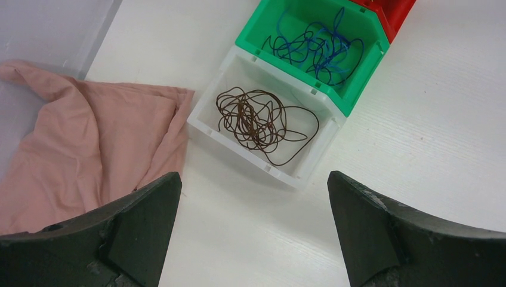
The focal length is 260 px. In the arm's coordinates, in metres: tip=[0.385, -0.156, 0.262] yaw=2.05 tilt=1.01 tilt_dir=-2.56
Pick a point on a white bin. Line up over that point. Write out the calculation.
White bin: at (244, 72)
Where the gripper would land: (277, 175)
Offset right in the image ~ -0.047 m
Offset up in the image ~ 0.145 m
Image right, in the arm's axes = (cos(yaw), sin(yaw)) = (cos(2.05), sin(2.05)) = (-0.461, 0.887)
Image up, in the arm's axes = (-sin(yaw), cos(yaw)) = (-0.887, -0.461)
Move = offset right * image right + offset up * image up = -0.047 * (-0.461, 0.887) + 0.145 * (-0.887, -0.461) = (-0.107, -0.109) m
Target = tip + move = (0.385, -0.156) + (-0.107, -0.109) = (0.278, -0.265) m
Distance to move = sqrt((-0.107)**2 + (-0.109)**2) = 0.153 m
Lined up before the move (within 0.02 m)? 0.153 >= 0.02, so no
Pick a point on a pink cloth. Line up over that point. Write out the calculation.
Pink cloth: at (106, 143)
Where the gripper would land: (277, 175)
Offset right in the image ~ -0.285 m
Offset up in the image ~ 0.054 m
Image right, in the arm's axes = (cos(yaw), sin(yaw)) = (cos(2.05), sin(2.05)) = (-0.461, 0.887)
Image up, in the arm's axes = (-sin(yaw), cos(yaw)) = (-0.887, -0.461)
Move = offset right * image right + offset up * image up = -0.285 * (-0.461, 0.887) + 0.054 * (-0.887, -0.461) = (0.083, -0.278) m
Target = tip + move = (0.385, -0.156) + (0.083, -0.278) = (0.468, -0.434) m
Distance to move = sqrt(0.083**2 + (-0.278)**2) = 0.290 m
Lined up before the move (within 0.02 m)? 0.290 >= 0.02, so no
